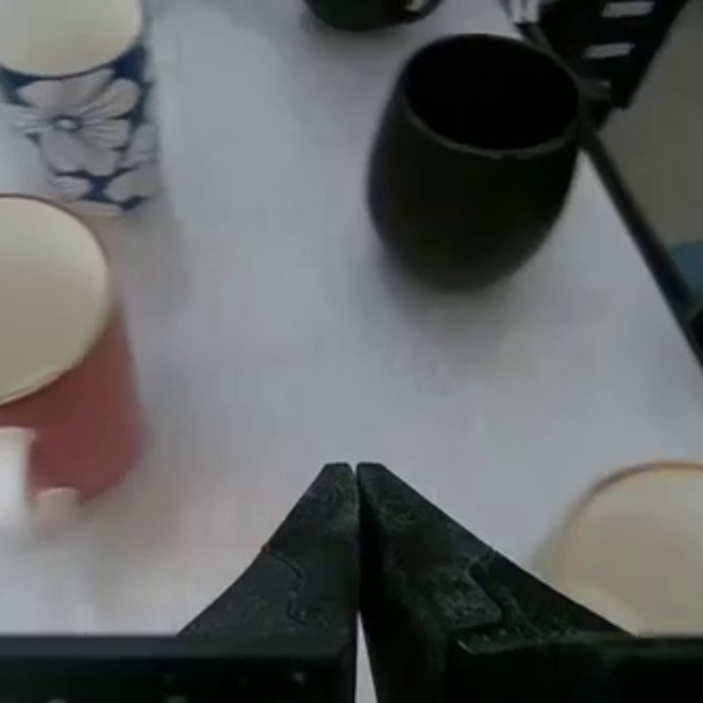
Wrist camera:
The vertical direction in the image that takes the gripper toward the whitish coffee mug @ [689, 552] is down.
For horizontal centring in the image, the whitish coffee mug has to move to the left.
